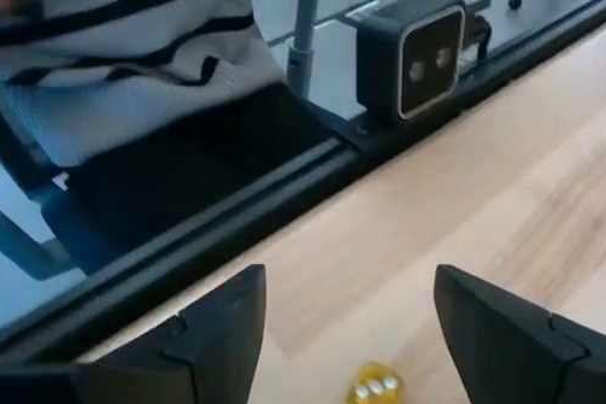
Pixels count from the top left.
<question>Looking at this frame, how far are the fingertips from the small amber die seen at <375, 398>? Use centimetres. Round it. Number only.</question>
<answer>3</answer>
